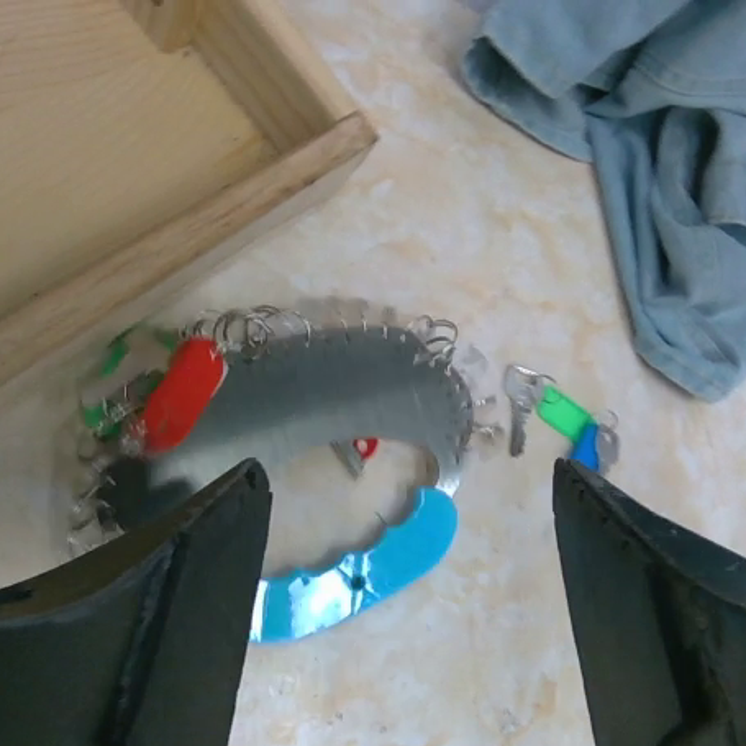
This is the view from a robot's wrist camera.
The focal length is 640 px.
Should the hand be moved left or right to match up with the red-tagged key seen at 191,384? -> That's left.
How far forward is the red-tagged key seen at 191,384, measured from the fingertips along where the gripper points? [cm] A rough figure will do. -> About 8 centimeters, forward only.
